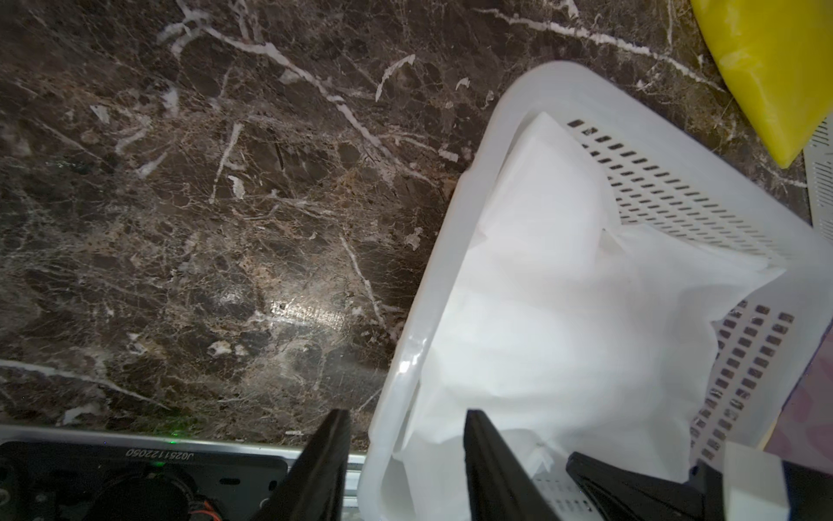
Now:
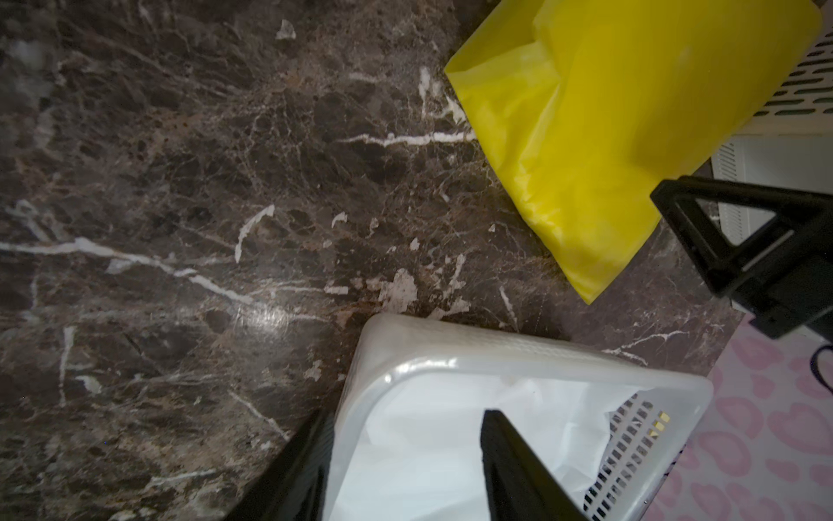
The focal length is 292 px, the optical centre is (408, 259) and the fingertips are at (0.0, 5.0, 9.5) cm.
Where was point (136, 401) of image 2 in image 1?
[266, 218]
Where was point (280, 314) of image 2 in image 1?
[398, 166]
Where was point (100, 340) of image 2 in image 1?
[256, 144]
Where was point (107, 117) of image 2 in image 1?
out of view
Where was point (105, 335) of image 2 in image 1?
[262, 141]
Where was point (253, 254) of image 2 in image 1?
[389, 97]
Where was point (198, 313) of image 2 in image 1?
[335, 143]
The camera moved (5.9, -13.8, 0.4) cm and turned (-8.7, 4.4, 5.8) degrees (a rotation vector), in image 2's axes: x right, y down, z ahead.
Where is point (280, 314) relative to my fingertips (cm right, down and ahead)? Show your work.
In image 1: (398, 166)
Lens distortion: small
With the camera's turn undone = (398, 166) rotated by (8.7, -4.4, -5.8) degrees = (362, 116)
Shift in y = 116 - 314 = -198 px
Pixels from centre = 116 - 259 = -143 px
Depth = (focal length * move down - pixels from centre * move ahead) / shift = (292 * (-13.8) - (-143) * 0.4) / (-198) = (-4029.6 - (-57.2)) / (-198) = -3972.4 / (-198) = 20.1 cm
Right of the camera ~ -8.8 cm
Down from the camera ~ 3.6 cm
Offset = (right, down, depth) - fingertips = (-8.8, 3.6, 20.1) - (0.0, 5.0, 9.5) = (-8.8, -1.4, 10.6) cm
Between the fingers? no
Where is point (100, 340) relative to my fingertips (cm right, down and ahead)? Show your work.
In image 1: (256, 144)
Lens distortion: small
With the camera's turn undone = (256, 144) rotated by (8.7, -4.4, -5.8) degrees = (199, 102)
Shift in y = 102 - 340 = -238 px
Pixels from centre = 102 - 259 = -157 px
Depth = (focal length * move down - pixels from centre * move ahead) / shift = (292 * (-13.8) - (-157) * 0.4) / (-238) = (-4029.6 - (-62.8)) / (-238) = -3966.8 / (-238) = 16.7 cm
Right of the camera ~ -17.7 cm
Down from the camera ~ 4.3 cm
Offset = (right, down, depth) - fingertips = (-17.7, 4.3, 16.7) - (0.0, 5.0, 9.5) = (-17.7, -0.7, 7.2) cm
Between the fingers? no
